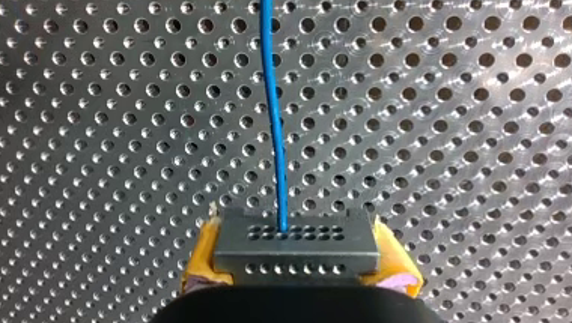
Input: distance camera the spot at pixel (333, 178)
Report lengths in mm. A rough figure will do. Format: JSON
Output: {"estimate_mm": 302}
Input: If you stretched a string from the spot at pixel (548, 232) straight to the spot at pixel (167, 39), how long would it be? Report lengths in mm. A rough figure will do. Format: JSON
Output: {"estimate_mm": 272}
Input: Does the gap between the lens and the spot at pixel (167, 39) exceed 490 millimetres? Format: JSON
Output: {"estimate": false}
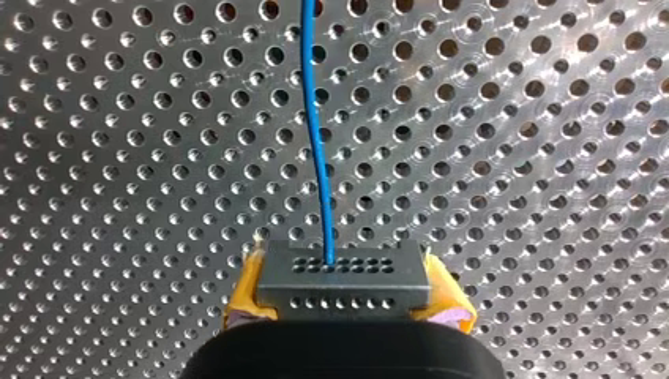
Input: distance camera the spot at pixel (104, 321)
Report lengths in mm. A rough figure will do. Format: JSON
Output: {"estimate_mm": 324}
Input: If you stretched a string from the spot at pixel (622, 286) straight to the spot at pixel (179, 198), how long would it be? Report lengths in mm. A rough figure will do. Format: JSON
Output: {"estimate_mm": 257}
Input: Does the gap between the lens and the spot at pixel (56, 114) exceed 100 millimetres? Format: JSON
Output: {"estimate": true}
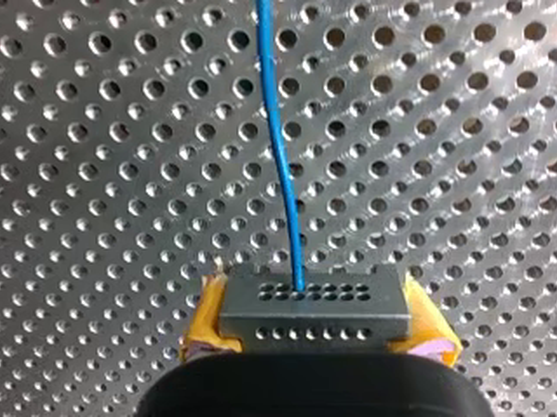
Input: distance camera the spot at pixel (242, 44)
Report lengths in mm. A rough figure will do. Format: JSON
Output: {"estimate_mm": 228}
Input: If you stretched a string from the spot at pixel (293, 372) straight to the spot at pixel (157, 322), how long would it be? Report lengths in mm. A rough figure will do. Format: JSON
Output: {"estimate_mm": 240}
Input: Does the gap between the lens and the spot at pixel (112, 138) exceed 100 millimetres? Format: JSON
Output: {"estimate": true}
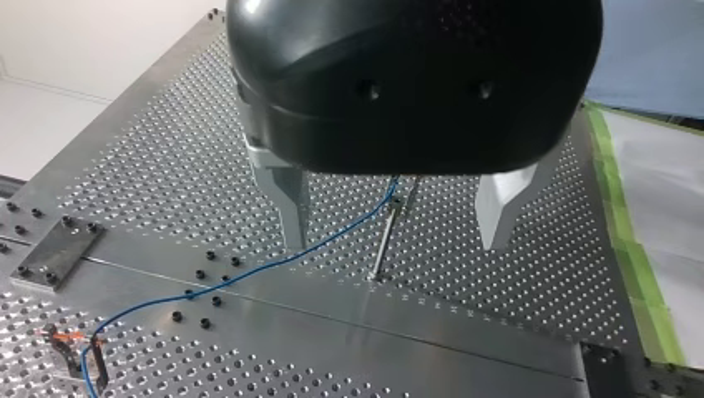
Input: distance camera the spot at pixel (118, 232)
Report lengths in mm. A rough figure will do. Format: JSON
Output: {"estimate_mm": 601}
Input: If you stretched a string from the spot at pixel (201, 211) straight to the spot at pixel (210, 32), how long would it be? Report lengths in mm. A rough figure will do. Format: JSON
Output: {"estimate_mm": 523}
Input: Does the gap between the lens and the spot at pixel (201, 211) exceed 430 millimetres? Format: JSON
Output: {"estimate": true}
